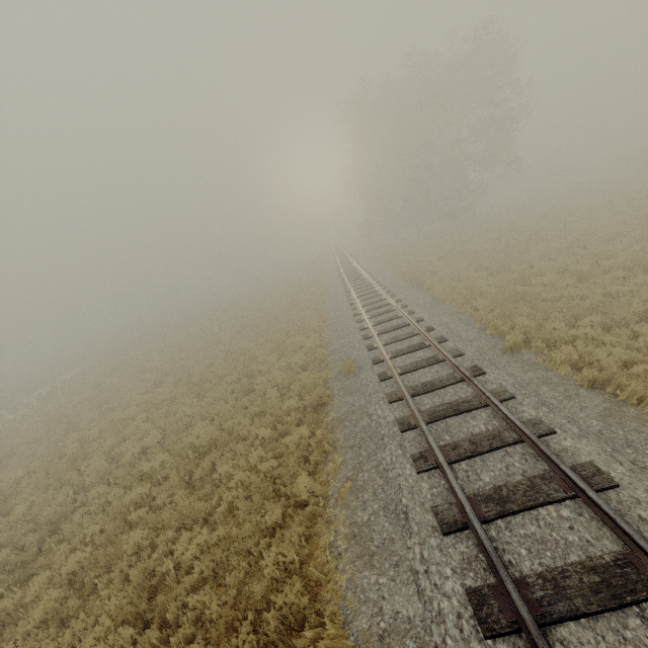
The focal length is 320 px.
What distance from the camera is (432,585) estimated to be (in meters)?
4.15

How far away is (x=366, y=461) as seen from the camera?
678cm

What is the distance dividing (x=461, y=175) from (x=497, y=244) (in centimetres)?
2053

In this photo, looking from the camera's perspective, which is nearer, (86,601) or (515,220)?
(86,601)

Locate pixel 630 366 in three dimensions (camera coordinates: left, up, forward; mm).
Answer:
(-7057, -968, 7465)

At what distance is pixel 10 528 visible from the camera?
9.44 m

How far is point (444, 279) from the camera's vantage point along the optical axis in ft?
58.7

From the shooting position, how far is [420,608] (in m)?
4.05

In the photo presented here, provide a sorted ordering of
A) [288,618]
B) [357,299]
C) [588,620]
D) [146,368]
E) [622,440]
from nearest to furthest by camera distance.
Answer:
1. [588,620]
2. [288,618]
3. [622,440]
4. [357,299]
5. [146,368]

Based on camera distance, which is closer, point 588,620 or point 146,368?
point 588,620

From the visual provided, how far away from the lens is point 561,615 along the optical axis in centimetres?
340

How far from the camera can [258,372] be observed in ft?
49.0

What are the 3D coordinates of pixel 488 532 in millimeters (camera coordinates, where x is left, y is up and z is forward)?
(-2277, -2880, 4484)

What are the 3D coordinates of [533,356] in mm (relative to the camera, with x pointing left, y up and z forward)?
(-5389, -848, 8352)

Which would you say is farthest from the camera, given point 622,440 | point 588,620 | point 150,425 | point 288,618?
point 150,425

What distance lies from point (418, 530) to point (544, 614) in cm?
170

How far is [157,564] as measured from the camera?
6.44 meters

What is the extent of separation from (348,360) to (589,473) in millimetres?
6827

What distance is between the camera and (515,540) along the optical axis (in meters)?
4.27

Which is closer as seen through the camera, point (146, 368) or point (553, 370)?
point (553, 370)

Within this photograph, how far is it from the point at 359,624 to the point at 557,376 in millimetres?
6294
